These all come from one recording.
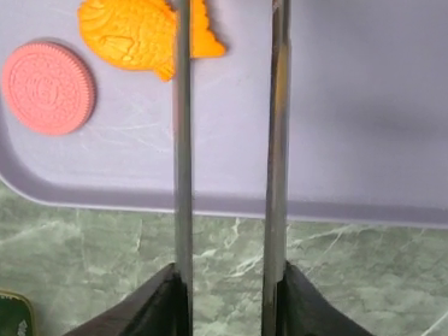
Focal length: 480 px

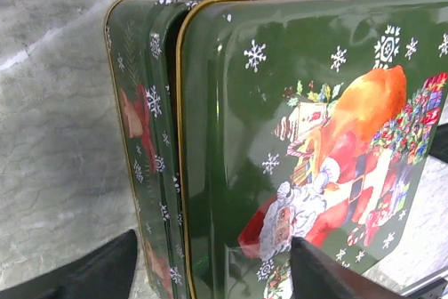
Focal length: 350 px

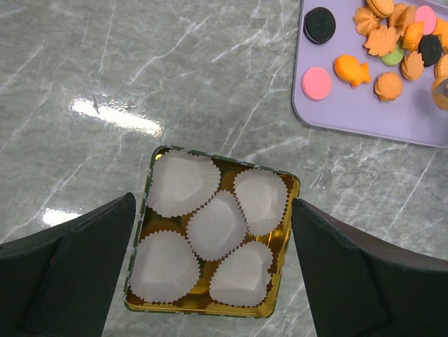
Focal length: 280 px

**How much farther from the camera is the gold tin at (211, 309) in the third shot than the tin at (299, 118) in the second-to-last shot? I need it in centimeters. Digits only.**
19

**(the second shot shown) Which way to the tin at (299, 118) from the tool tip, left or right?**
right

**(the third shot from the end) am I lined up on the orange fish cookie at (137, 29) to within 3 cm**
no

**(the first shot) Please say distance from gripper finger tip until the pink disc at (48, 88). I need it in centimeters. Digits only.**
14

